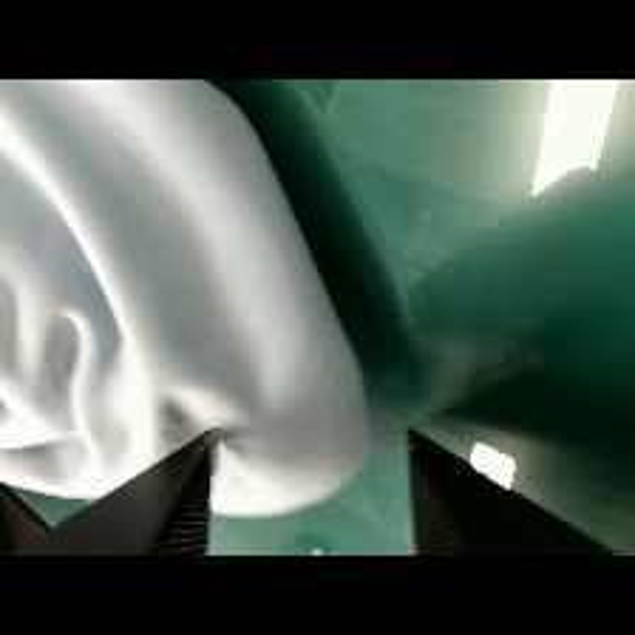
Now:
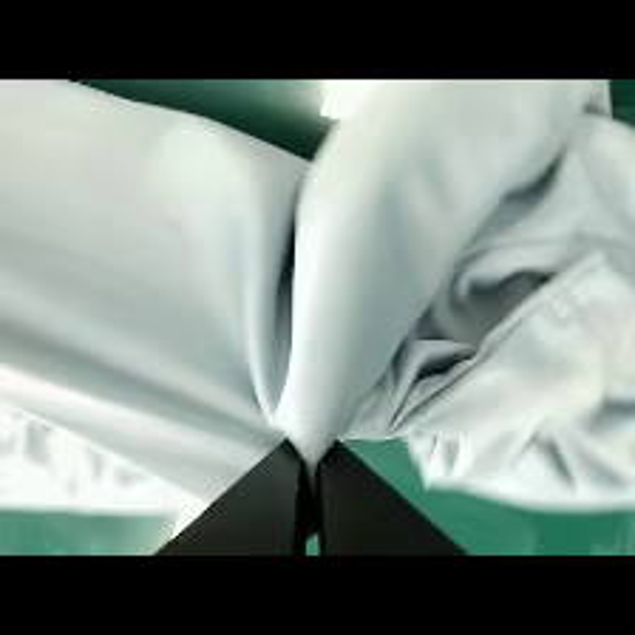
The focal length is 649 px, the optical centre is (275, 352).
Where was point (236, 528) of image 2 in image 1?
on the gripper
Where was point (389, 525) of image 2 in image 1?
on the gripper
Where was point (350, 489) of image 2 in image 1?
on the gripper
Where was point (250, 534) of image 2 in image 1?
on the gripper
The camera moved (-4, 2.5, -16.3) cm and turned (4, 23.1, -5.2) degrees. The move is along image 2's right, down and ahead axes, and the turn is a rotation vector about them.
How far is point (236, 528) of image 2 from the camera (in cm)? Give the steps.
Same point in image 1: it moves with the camera, so can't triangulate
Depth ≈ 11.2 cm
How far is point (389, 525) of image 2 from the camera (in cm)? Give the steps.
Same point in image 1: it moves with the camera, so can't triangulate
Depth ≈ 11.2 cm
